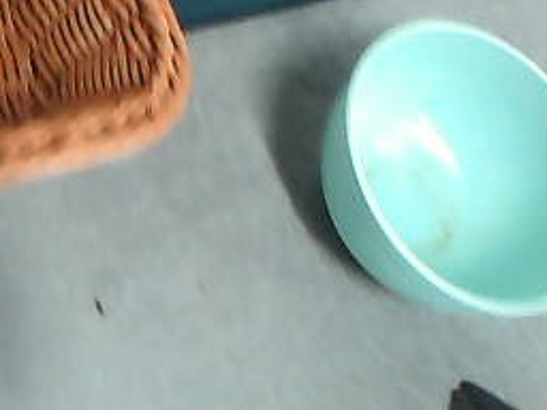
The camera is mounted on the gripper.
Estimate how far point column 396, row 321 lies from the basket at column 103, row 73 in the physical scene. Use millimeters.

Roughly 165 millimeters.

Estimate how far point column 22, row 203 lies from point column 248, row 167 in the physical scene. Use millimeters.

Roughly 101 millimeters.

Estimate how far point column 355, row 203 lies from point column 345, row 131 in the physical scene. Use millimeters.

Roughly 28 millimeters.

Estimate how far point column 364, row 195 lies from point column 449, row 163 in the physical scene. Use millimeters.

Roughly 108 millimeters.

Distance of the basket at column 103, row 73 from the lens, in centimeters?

Roughly 34.1 centimeters.

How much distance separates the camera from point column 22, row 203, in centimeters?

Roughly 35.1 centimeters.

